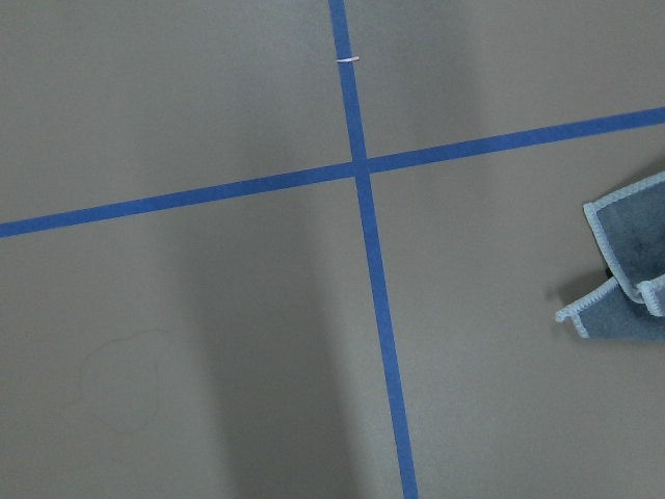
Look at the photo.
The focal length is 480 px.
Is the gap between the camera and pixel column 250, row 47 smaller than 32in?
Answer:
Yes.
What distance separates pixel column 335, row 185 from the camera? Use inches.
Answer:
12.9in.
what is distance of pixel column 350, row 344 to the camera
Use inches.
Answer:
13.0in.
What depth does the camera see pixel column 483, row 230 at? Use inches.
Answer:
12.5in.
